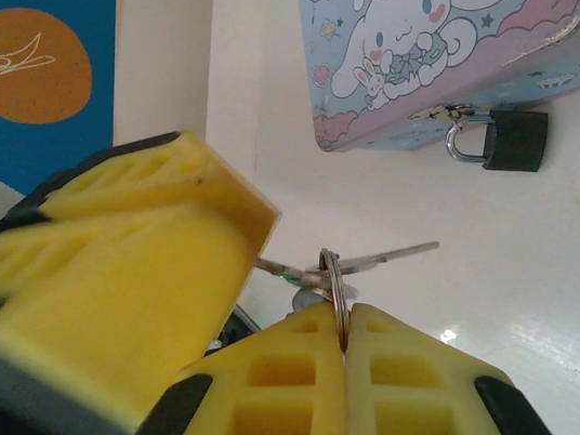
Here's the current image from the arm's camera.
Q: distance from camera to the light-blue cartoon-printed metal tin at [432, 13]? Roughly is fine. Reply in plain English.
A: 195 millimetres or so.
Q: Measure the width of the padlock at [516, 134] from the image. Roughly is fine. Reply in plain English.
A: About 31 millimetres.
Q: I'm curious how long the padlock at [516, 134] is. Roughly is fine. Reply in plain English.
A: It comes to about 50 millimetres.
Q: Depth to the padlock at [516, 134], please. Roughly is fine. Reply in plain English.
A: About 217 millimetres from the camera.
